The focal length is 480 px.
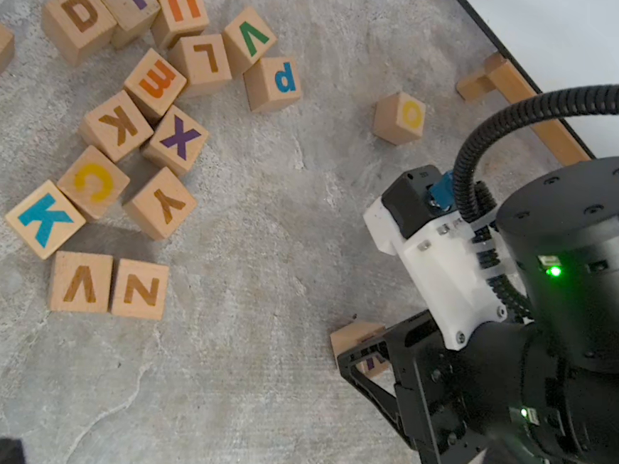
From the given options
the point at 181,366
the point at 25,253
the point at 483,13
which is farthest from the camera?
the point at 483,13

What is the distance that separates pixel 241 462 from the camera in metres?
0.329

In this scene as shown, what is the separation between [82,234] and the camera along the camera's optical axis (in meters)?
0.278

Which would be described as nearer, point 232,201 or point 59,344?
point 59,344

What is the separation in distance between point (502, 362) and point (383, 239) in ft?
0.290

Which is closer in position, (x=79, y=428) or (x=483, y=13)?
(x=79, y=428)

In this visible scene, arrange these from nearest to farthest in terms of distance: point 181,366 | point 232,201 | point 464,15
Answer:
point 181,366, point 232,201, point 464,15

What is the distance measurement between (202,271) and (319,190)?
11.2 centimetres

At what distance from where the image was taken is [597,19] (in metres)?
0.400

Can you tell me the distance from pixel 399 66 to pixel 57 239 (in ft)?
1.050

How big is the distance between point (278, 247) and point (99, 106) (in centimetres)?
15.6

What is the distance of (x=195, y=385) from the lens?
1.031 ft

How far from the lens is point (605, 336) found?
0.193 meters

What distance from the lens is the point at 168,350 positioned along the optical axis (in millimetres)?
305

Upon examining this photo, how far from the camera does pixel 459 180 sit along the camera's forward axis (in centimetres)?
25.0

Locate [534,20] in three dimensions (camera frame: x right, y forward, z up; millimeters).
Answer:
(185, 407, 166)

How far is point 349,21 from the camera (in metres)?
0.404

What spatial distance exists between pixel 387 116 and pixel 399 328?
0.575 ft

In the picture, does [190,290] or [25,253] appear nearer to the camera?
[25,253]

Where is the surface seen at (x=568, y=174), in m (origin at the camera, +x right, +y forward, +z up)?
(0.110, 0.218, 0.024)

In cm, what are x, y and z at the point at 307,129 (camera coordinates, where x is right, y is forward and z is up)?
(-0.4, 37.4, 7.6)

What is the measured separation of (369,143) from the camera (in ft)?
1.336

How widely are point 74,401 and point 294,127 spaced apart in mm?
229
